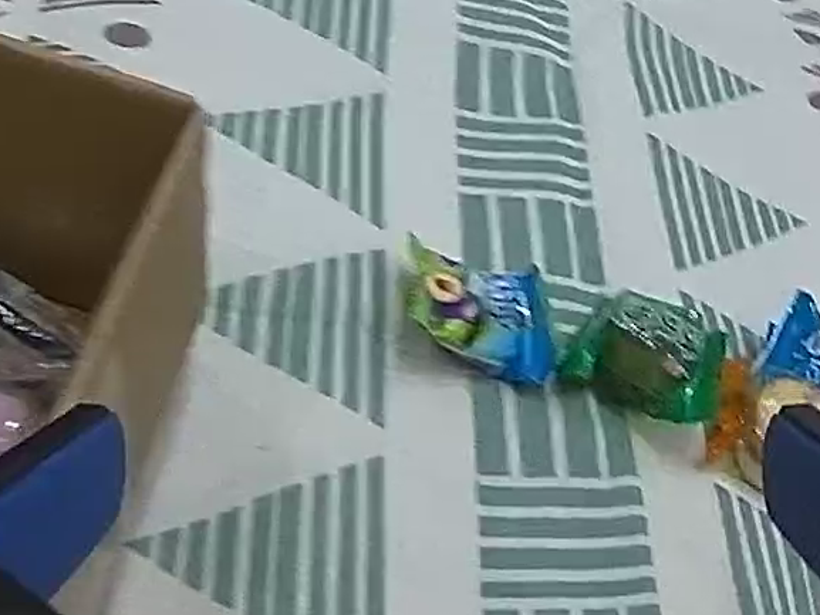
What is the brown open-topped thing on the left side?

It is a cardboard box.

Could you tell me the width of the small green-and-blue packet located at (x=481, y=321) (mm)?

30

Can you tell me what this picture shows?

A few small, colourful wrapped packets lie on a white cloth with a green geometric pattern, beside an open cardboard box, with dark and blue gripper fingers at the lower edges.

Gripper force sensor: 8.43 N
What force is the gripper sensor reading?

8.43 N

